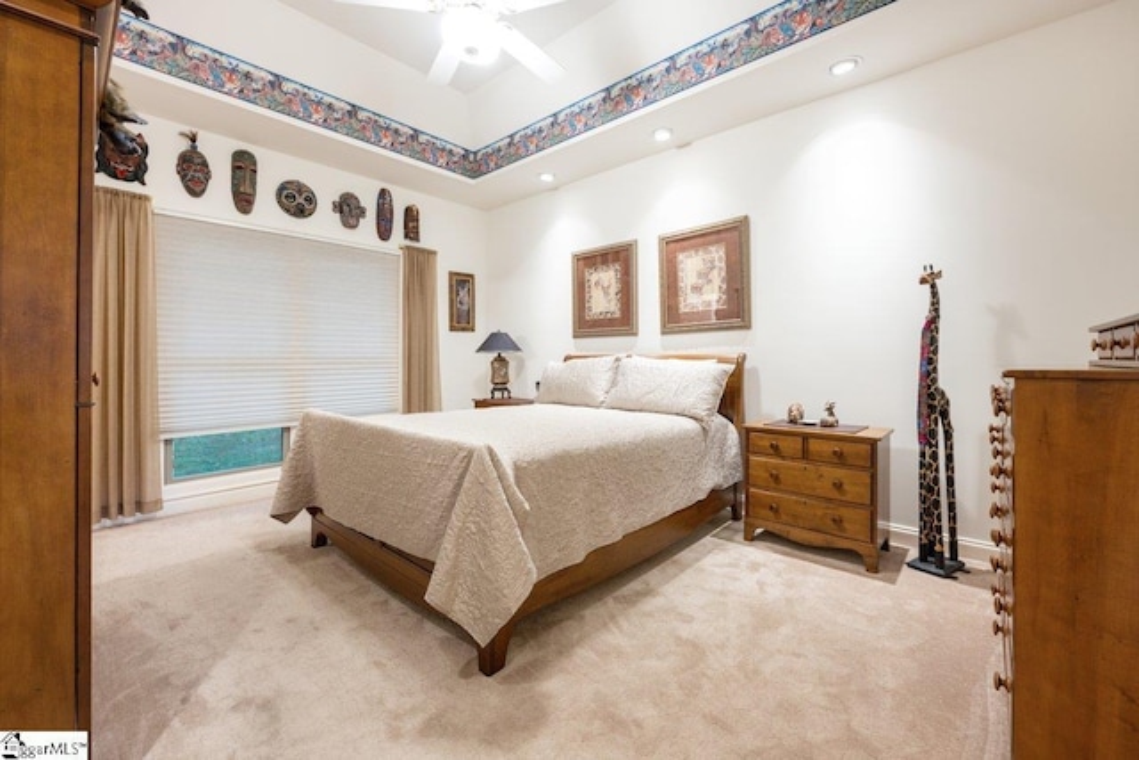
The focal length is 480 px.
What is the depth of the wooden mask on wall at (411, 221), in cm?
468.0
